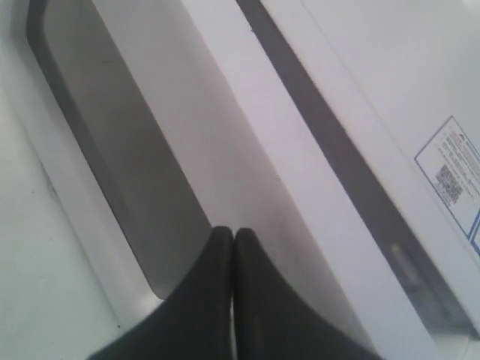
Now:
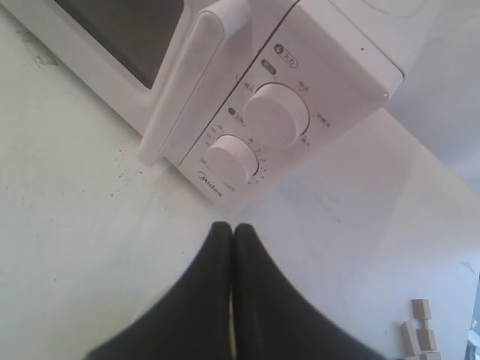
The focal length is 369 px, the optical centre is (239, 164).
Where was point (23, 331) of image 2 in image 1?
out of view
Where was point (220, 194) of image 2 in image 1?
out of view
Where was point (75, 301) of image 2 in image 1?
out of view
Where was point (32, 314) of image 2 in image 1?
out of view
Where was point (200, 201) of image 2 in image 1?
out of view
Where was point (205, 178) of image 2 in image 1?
out of view
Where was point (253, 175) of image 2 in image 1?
out of view
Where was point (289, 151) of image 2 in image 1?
out of view
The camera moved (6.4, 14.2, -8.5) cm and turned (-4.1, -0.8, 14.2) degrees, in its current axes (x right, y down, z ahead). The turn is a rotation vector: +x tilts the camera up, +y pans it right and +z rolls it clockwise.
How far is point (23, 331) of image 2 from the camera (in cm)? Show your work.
Same point in image 1: out of view, so can't triangulate
Estimated depth ~ 30.3 cm
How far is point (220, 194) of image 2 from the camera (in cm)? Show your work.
Same point in image 1: out of view, so can't triangulate
Estimated depth ~ 39.2 cm
